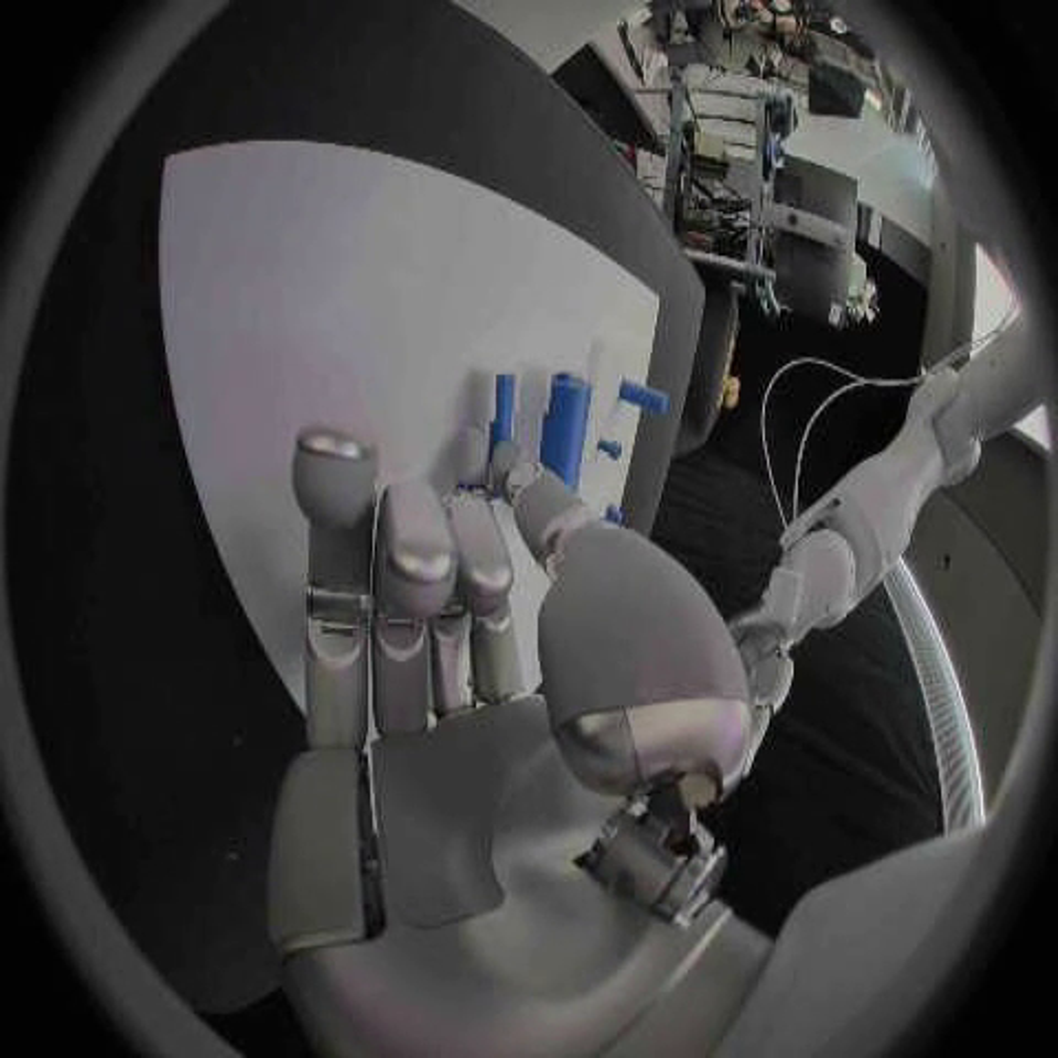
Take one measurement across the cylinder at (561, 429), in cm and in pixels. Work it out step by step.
Physical size ≈ 2.5 cm
Edge pixels: (542, 426), (586, 433)
Size in pixels = √((586 − 542)² + (433 − 426)²) = 45 px
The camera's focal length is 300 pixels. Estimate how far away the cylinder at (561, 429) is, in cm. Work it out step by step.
Distance from the camera = focal length × physical size ÷ size in pixels = 300 × 2.5 ÷ 45 = 16.7 cm
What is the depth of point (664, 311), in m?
0.312
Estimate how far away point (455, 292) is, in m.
0.104
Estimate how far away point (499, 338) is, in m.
0.131
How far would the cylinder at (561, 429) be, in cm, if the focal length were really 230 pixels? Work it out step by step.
Distance from the camera = focal length × physical size ÷ size in pixels = 230 × 2.5 ÷ 45 = 12.8 cm
